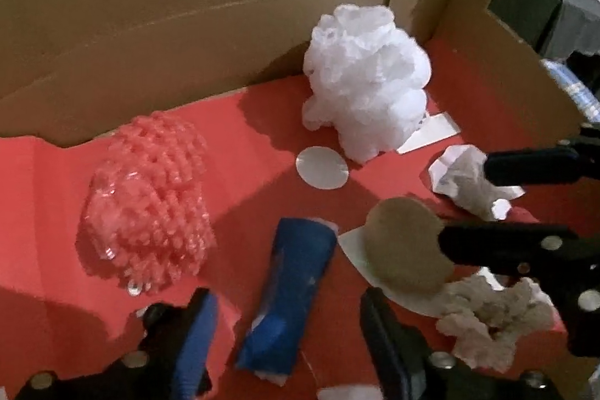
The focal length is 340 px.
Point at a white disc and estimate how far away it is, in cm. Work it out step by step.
Pixel: (323, 175)
Opposite edges: (296, 168), (348, 168)
Span in the image = 348 - 296 = 52 px
Actual span: about 3.1 cm
Distance from the camera = focal length * actual span / span in the image = 340 * 3.1 / 52 = 20.3 cm
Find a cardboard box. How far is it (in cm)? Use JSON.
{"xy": [154, 33], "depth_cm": 15.1}
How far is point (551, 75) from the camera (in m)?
0.160
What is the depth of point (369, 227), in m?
0.168
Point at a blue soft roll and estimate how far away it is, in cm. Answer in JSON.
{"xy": [291, 294], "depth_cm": 14.1}
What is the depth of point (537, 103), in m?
0.180
